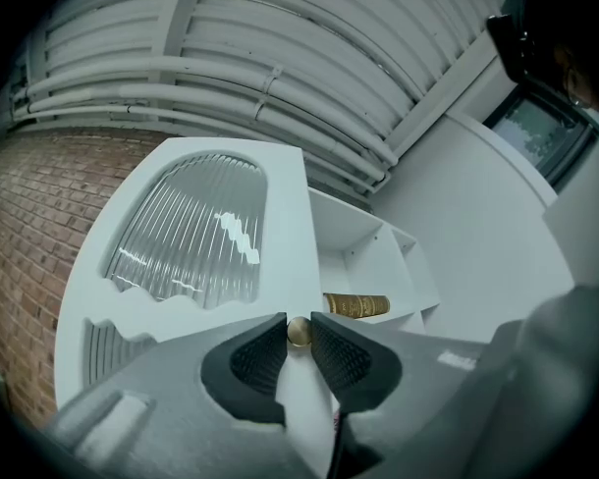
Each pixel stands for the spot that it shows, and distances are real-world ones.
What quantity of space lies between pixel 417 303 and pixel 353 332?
453 mm

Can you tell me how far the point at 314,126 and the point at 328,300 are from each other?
4.265 feet

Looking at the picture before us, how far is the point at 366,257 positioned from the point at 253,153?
0.526m

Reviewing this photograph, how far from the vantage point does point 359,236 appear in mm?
565

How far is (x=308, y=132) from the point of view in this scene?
731mm

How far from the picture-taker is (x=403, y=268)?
420 mm

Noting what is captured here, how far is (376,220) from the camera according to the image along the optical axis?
494 mm

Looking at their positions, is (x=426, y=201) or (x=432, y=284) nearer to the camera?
(x=432, y=284)

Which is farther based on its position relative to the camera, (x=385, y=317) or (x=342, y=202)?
(x=342, y=202)

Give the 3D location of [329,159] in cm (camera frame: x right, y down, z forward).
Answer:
(20.7, -55.7, 94.5)

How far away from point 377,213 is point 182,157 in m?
1.398

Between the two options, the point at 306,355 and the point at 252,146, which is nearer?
the point at 306,355

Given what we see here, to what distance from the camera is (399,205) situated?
1059 millimetres

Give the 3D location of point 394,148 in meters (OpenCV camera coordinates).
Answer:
(0.799, -0.770, 1.010)

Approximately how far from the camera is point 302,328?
10.5 cm

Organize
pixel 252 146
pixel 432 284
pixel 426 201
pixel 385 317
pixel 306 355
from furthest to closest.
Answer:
pixel 426 201, pixel 432 284, pixel 385 317, pixel 252 146, pixel 306 355

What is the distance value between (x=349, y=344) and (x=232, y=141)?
0.307 meters

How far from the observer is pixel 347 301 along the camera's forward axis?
239 mm

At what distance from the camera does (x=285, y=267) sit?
0.458 ft

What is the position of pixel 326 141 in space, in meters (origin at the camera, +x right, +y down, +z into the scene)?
(0.160, -0.586, 0.785)

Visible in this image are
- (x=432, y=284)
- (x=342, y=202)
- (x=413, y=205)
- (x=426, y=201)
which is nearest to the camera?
(x=342, y=202)

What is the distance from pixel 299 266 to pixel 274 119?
2.826 ft

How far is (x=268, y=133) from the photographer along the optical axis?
30.10 inches
